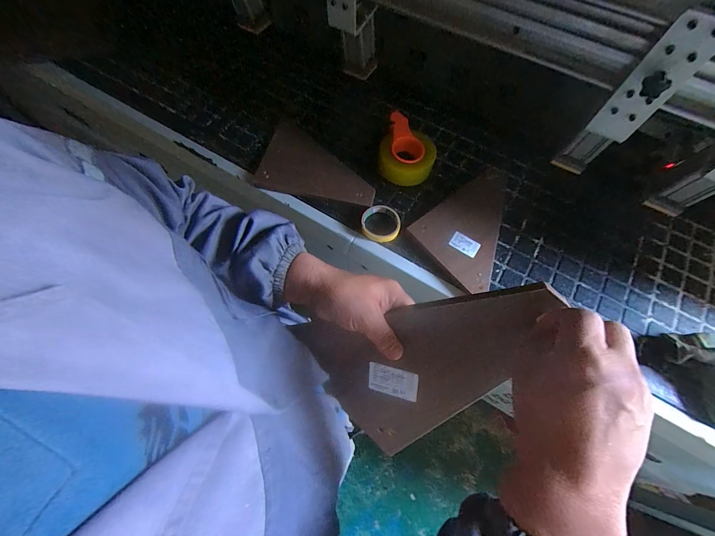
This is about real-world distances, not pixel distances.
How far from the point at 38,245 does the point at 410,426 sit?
392mm

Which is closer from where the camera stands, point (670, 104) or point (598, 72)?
point (670, 104)

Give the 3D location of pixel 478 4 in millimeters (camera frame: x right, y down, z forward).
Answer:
(213, -464, 542)

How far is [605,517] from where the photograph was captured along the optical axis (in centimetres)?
18.7

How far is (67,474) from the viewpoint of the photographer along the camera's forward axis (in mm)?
128

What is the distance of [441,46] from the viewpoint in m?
0.73

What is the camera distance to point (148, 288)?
0.679ft

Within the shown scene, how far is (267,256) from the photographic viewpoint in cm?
34.2

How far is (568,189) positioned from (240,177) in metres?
0.84

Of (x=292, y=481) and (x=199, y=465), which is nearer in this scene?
(x=199, y=465)

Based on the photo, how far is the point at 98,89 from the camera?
915mm

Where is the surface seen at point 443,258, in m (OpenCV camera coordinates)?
(0.193, -0.022, 0.692)

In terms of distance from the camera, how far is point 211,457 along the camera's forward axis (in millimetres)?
188

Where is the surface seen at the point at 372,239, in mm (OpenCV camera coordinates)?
(35, -65, 716)

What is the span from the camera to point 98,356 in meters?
0.16

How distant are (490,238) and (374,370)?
46.1cm

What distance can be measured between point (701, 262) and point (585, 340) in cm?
80.2

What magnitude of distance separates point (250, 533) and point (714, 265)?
3.389 feet

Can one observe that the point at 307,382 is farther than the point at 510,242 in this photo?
No

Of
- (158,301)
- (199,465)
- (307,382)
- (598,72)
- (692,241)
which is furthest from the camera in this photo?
(692,241)

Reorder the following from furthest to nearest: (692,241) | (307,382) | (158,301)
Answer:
(692,241) > (307,382) > (158,301)

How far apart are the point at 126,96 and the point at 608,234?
1.40 m

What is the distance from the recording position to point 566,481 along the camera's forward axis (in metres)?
0.20
